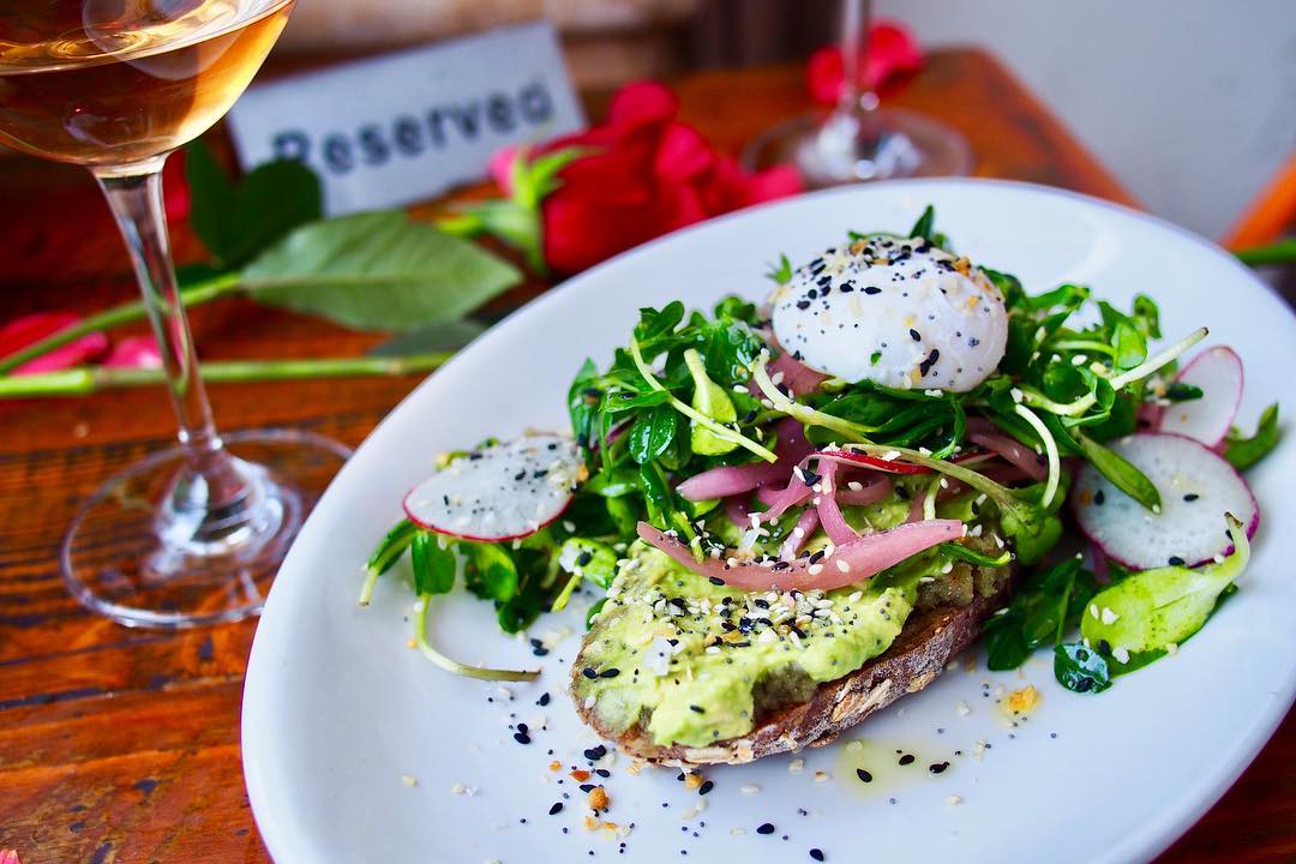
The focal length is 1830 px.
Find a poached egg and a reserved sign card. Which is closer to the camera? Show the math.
Poached egg: pixel (892, 316), depth ≈ 44.4 cm
Reserved sign card: pixel (409, 117), depth ≈ 71.3 cm
Compare the depths: 44.4 < 71.3
Closer: poached egg
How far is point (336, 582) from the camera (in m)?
0.45
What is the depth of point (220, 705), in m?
0.47
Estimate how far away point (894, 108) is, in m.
0.77
